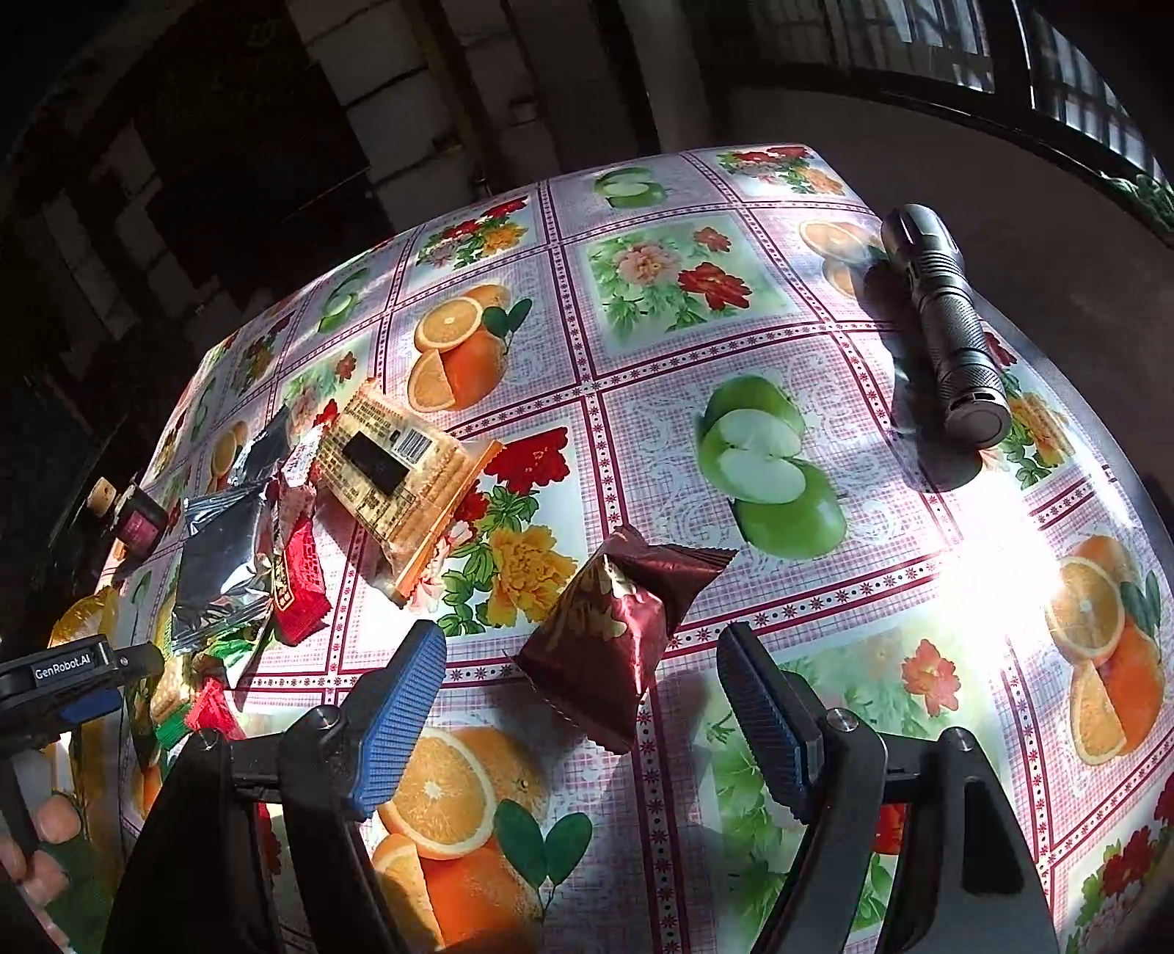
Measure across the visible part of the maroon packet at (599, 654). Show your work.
True span: about 5.4 cm
Opposite edges: (566, 716), (658, 544)
Apparent span = sqrt((658 - 566)^2 + (716 - 544)^2) = 195 px
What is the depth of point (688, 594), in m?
0.119
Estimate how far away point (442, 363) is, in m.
0.238
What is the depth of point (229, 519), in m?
0.179
